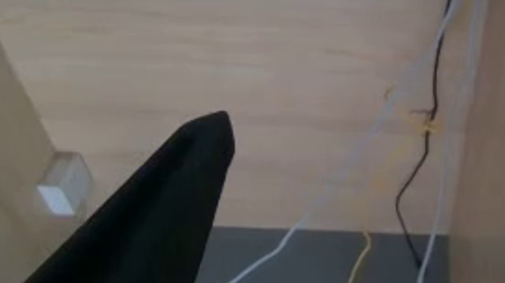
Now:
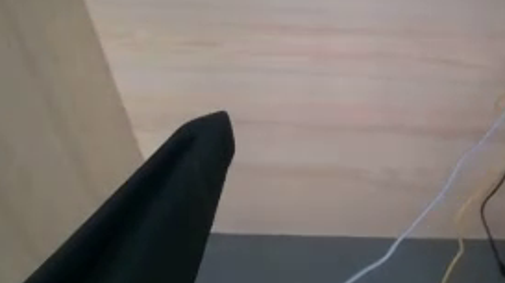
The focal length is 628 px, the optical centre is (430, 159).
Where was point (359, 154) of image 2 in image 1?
[266, 144]
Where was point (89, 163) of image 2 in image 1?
out of view
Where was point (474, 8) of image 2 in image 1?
out of view
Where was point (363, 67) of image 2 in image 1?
[257, 55]
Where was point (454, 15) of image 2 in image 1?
[341, 3]
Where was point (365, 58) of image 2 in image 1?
[257, 46]
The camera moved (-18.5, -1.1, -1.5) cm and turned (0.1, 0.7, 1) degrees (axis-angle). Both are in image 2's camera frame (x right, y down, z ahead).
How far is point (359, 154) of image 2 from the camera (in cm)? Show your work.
Same point in image 1: (266, 144)
Lens distortion: small
With the camera's turn undone = (266, 144) rotated by (-0.1, -0.7, -1) degrees = (258, 148)
Shift in x = 258 - 359 = -101 px
Pixels from centre = 258 - 430 = -172 px
Depth = (focal length × move right - pixels from centre × move ahead) / shift = (628 × (-18.5) - (-172) × (-1.5)) / (-101) = (-11618 - 258) / (-101) = -11876 / (-101) = 117.6 cm
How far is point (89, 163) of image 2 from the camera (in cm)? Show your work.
Same point in image 1: out of view, so can't triangulate
Depth by eye ≈ 94.2 cm
